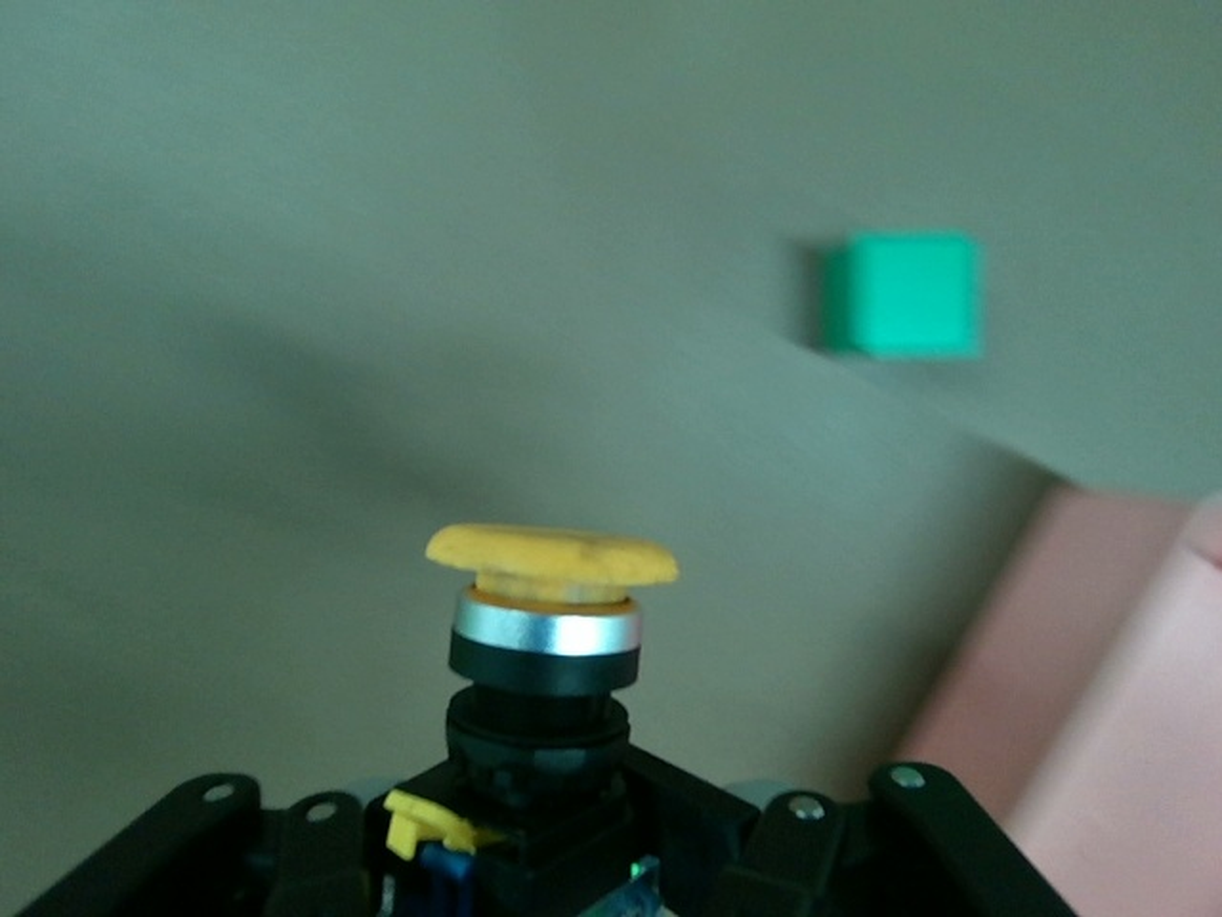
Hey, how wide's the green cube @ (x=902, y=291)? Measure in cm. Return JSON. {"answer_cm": 6.4}
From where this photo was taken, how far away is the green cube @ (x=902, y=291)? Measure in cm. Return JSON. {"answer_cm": 30.6}
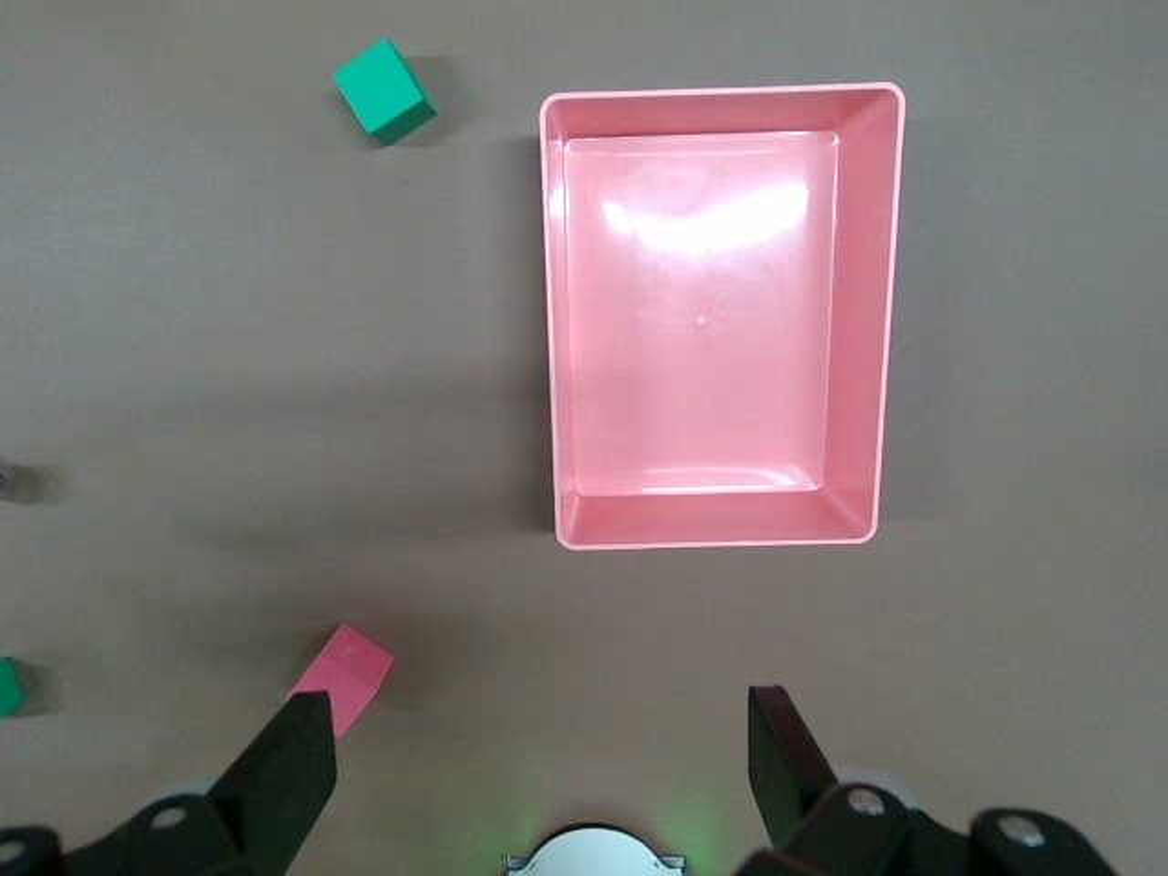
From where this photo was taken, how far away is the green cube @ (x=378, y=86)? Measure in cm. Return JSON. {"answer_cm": 50.7}
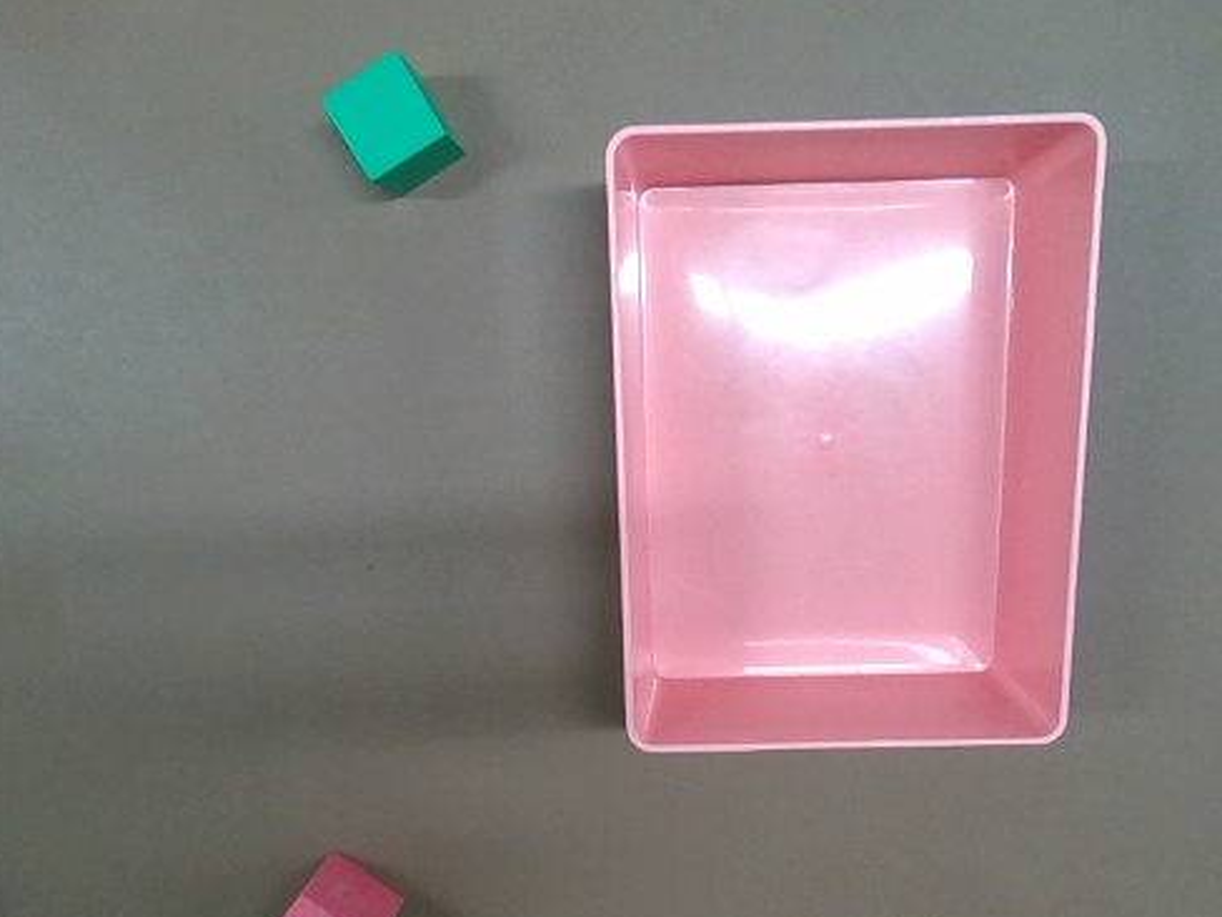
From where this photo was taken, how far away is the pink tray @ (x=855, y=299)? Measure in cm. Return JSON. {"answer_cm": 57.2}
